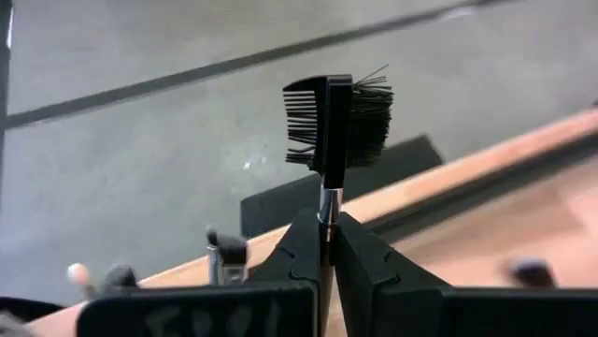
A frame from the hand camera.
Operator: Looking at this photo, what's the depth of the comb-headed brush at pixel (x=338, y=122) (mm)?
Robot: Estimated at 83 mm.
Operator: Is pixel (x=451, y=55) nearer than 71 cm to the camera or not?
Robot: no
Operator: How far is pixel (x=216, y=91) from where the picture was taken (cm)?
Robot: Pixel (x=216, y=91) sits about 134.6 cm away.
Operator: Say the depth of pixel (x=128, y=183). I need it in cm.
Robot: Roughly 113.4 cm from the viewpoint.
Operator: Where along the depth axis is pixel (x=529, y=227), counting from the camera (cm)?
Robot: That's 23.5 cm.
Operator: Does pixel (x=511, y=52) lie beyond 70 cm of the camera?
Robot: yes
